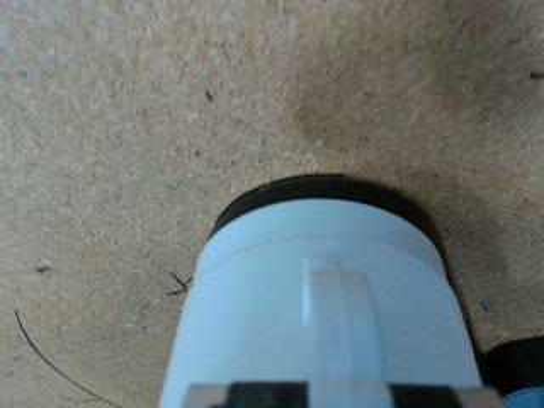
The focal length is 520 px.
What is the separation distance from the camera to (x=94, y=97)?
8.00 inches

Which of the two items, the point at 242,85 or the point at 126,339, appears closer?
the point at 242,85

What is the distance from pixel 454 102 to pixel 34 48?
0.156m

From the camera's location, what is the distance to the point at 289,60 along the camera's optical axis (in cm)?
18.8

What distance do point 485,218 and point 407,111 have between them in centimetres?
7.5

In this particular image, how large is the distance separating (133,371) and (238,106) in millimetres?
246

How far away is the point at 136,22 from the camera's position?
0.591 feet

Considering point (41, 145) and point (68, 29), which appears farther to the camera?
point (41, 145)

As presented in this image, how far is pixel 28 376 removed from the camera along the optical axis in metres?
0.385

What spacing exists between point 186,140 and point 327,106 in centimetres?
6.0

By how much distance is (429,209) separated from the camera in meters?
0.239

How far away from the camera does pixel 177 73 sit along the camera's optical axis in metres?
0.194

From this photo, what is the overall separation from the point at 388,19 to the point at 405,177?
7.3 centimetres

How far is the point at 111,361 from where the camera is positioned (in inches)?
14.21

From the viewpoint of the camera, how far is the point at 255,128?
0.210m

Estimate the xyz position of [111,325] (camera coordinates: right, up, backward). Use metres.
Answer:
(-0.106, -0.076, -0.326)

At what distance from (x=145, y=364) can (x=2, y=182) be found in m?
0.175

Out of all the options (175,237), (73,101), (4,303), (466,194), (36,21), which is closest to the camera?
(36,21)

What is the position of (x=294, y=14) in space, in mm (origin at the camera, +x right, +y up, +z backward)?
(5, 63, -175)

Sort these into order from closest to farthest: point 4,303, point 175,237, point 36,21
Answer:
point 36,21 < point 175,237 < point 4,303

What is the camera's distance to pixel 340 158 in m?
0.220

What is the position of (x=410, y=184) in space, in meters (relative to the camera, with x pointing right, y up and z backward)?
(0.057, 0.008, -0.228)
